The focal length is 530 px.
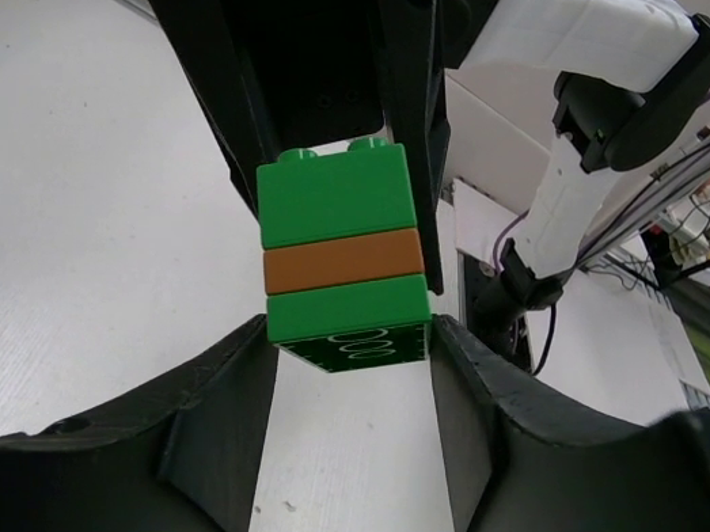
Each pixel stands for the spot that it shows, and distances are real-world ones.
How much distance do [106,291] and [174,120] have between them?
268 mm

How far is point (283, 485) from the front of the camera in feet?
1.435

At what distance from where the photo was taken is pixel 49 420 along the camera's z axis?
377 millimetres

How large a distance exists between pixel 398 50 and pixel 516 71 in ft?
2.453

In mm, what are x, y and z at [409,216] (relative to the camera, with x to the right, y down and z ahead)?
(11, -10, 107)

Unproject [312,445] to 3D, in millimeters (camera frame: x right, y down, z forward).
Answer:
(-37, 160, 474)

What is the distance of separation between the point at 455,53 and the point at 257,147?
16.6cm

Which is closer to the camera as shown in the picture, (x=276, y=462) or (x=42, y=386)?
(x=42, y=386)

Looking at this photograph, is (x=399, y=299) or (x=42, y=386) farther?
(x=42, y=386)

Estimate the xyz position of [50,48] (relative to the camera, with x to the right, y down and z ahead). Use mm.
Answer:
(-342, -245, 602)

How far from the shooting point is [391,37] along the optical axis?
0.139 meters

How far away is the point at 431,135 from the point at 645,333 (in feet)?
3.168

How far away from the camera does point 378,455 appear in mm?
504

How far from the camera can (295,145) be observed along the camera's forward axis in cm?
19.3

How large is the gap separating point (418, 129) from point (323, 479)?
389 millimetres

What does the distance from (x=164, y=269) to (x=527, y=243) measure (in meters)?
0.386

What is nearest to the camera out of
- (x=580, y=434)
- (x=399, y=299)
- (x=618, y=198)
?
(x=580, y=434)

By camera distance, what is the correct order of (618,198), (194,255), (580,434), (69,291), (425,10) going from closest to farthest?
1. (580,434)
2. (425,10)
3. (69,291)
4. (194,255)
5. (618,198)

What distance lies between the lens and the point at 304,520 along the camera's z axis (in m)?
0.429

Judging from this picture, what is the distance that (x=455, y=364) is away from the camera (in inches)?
4.02

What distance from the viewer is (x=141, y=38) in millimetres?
706

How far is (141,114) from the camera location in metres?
0.616

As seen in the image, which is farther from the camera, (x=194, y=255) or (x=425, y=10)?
(x=194, y=255)
